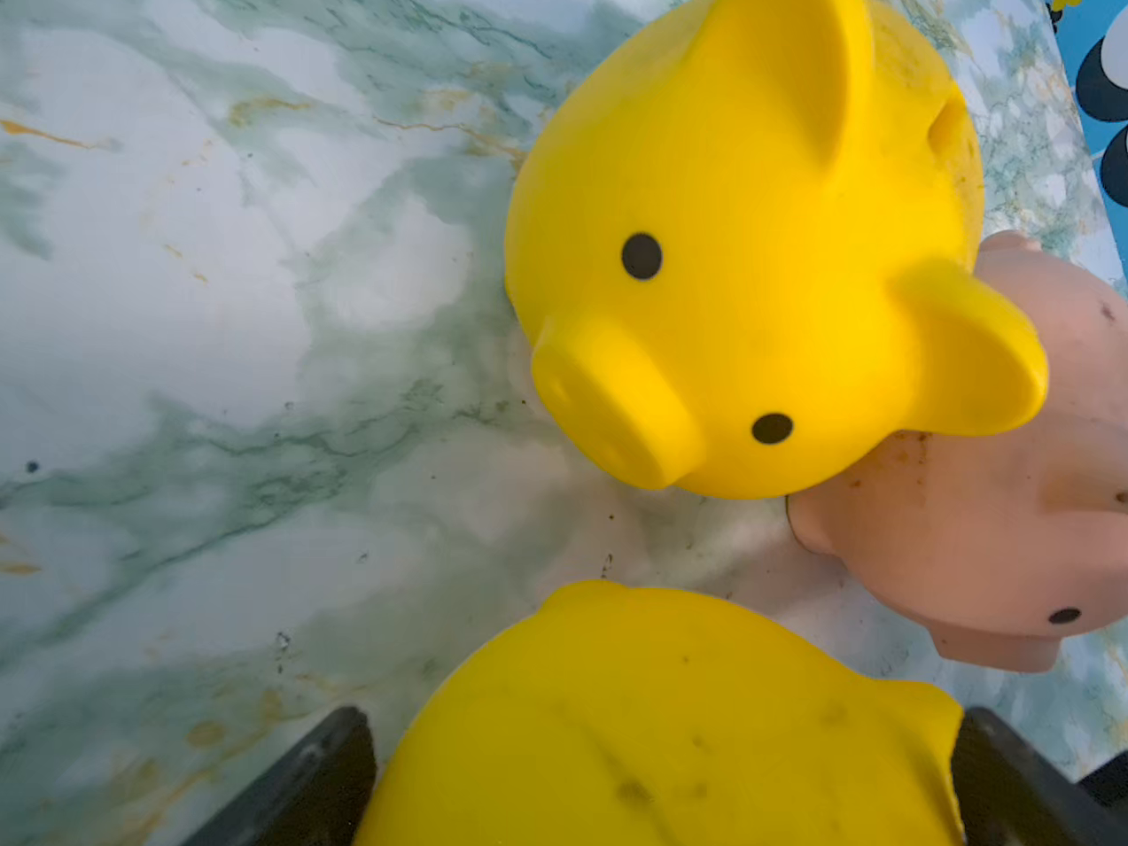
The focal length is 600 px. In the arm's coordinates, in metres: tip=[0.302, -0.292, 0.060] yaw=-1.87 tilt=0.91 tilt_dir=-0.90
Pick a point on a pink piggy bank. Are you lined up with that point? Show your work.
Pink piggy bank: at (1014, 537)
Where the gripper would land if lowered vertically: (649, 742)
Offset right in the image ≈ 0.105 m
Offset up in the image ≈ 0.031 m
Image right, in the arm's axes = (cos(yaw), sin(yaw)) = (cos(-1.87), sin(-1.87)) = (-0.295, -0.956)
Image up, in the arm's axes = (-sin(yaw), cos(yaw)) = (0.956, -0.295)
Move = offset right * image right + offset up * image up = 0.105 * (-0.295, -0.956) + 0.031 * (0.956, -0.295) = (-0.001, -0.110) m
Goal = tip + move = (0.302, -0.292) + (-0.001, -0.110) = (0.301, -0.402) m
Length of the move = sqrt((-0.001)^2 + (-0.110)^2) = 0.110 m
Lined up (within 0.02 m)? 0.110 >= 0.02, so no
